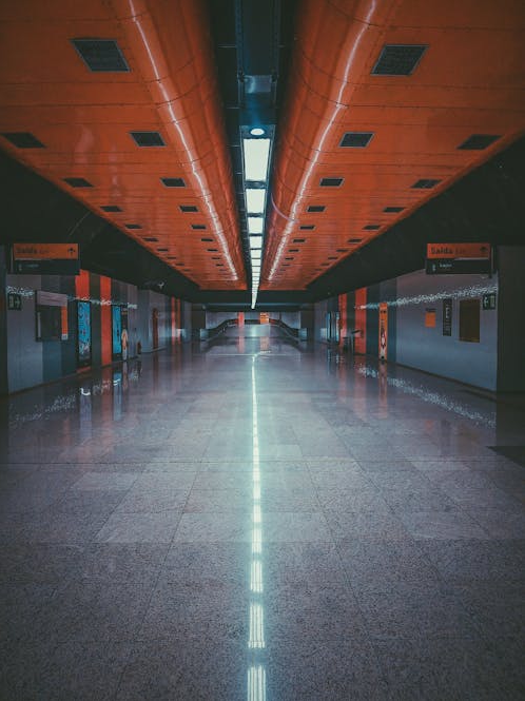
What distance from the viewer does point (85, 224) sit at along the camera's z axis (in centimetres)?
1077

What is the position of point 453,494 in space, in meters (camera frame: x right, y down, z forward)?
(1.72, 1.30, 4.12)

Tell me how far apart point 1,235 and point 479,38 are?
9109 mm

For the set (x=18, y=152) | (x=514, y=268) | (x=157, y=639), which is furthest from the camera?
(x=514, y=268)

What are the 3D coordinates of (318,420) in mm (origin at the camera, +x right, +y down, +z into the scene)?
(912, 1125, 7418)

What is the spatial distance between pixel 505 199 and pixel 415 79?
15.1 ft

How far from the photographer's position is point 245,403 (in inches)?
357

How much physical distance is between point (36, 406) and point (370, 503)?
733cm

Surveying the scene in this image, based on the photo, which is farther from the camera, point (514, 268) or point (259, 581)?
point (514, 268)

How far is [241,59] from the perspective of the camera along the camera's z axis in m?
4.23

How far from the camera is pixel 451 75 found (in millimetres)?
4305

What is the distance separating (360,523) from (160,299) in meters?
24.7

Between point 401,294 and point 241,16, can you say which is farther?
point 401,294

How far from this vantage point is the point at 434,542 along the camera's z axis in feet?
10.6

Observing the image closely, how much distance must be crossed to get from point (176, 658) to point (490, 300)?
33.9ft

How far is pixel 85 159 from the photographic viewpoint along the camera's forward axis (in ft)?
22.1

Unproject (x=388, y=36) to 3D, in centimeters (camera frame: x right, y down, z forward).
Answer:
(99, -246, 359)

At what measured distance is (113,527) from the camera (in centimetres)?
350

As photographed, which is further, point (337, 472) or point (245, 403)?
point (245, 403)

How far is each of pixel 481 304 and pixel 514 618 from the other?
9722 millimetres

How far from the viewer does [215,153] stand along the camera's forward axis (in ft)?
20.1

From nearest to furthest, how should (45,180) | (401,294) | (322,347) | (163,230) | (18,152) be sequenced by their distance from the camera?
(18,152)
(45,180)
(163,230)
(401,294)
(322,347)

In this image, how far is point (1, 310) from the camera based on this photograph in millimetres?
10118
